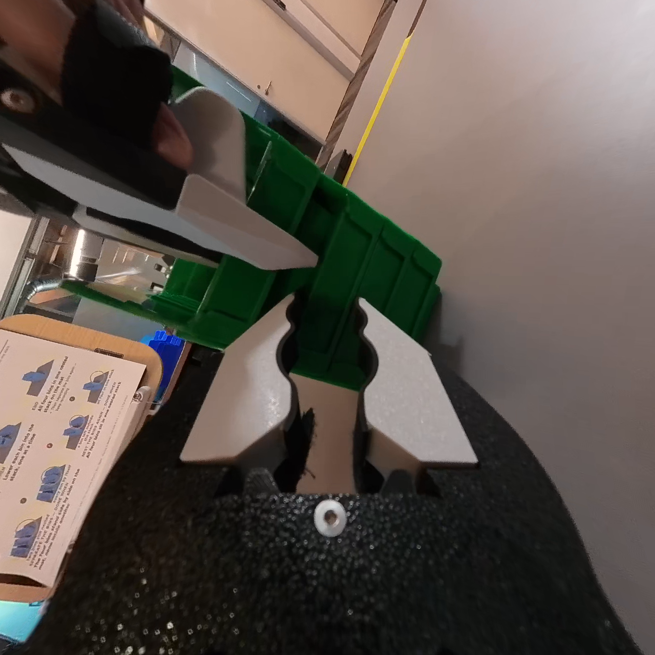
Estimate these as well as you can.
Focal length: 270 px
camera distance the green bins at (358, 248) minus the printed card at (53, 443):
-8.9 inches
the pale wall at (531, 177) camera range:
6.9 inches
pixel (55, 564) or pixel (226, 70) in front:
Pixel (55, 564)
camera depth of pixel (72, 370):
15.8 inches
